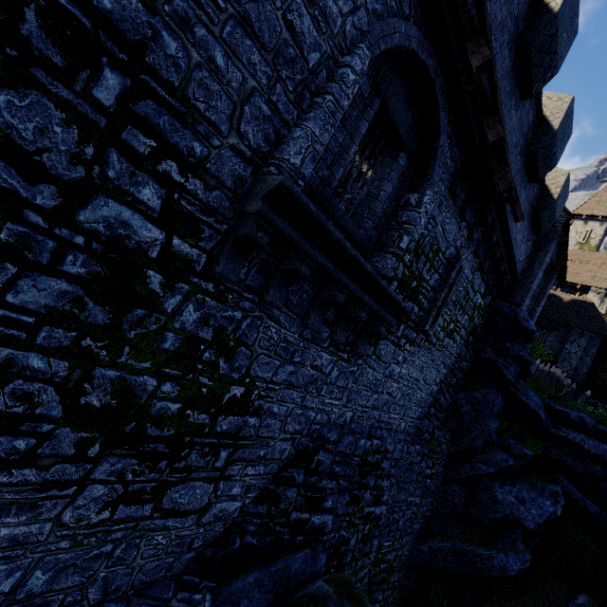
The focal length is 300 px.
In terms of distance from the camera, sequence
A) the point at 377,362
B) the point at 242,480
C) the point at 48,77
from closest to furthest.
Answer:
the point at 48,77 → the point at 242,480 → the point at 377,362

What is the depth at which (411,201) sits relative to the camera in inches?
257

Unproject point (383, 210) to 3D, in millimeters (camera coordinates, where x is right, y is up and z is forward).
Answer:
(1683, 1962, 6375)

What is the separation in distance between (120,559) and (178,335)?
10.9 feet

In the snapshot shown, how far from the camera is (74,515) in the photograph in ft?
11.8

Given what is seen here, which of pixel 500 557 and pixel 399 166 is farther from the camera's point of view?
pixel 500 557

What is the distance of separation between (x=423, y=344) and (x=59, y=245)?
8.57 metres

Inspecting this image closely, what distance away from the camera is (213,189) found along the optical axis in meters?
3.54

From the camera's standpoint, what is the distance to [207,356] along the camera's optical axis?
4152 millimetres

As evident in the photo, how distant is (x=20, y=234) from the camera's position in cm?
258

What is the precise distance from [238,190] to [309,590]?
7129 millimetres

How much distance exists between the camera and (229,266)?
146 inches

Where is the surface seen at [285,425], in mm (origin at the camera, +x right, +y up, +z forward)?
(-350, -2304, 5738)

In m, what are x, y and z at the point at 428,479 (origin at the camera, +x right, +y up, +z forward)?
(4.75, -6.70, 11.56)

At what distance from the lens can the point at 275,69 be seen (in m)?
3.59

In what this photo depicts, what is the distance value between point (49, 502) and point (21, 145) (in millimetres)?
3647

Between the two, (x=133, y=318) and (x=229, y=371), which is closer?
(x=133, y=318)

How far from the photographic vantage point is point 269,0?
332cm

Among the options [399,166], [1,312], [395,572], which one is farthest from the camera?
[395,572]

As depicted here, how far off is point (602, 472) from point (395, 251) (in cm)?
1621

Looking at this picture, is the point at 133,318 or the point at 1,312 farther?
the point at 133,318

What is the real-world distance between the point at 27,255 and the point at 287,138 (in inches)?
120

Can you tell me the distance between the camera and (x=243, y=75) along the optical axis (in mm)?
3371
